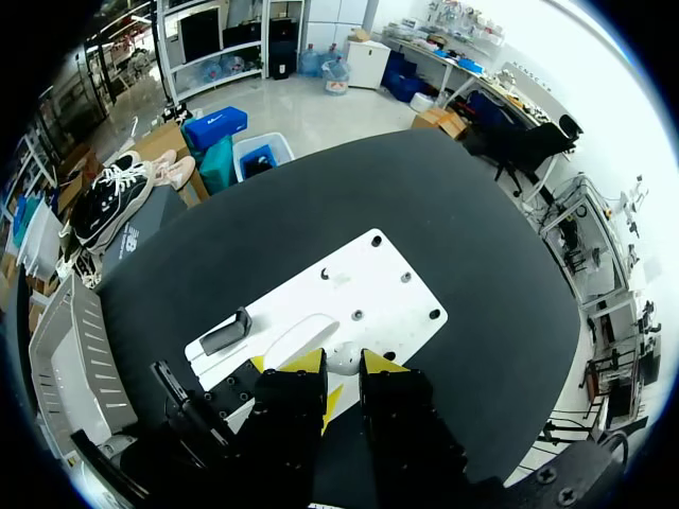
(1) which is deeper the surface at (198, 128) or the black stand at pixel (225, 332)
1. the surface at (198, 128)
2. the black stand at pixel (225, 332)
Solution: 1
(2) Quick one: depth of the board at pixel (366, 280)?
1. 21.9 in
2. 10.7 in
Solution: 2
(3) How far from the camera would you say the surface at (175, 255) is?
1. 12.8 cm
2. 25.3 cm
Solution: 2
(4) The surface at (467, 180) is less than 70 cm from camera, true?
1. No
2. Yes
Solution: 2
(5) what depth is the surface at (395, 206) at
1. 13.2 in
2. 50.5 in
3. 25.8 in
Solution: 1
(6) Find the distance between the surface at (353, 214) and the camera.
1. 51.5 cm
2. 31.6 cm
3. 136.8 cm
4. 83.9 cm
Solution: 2
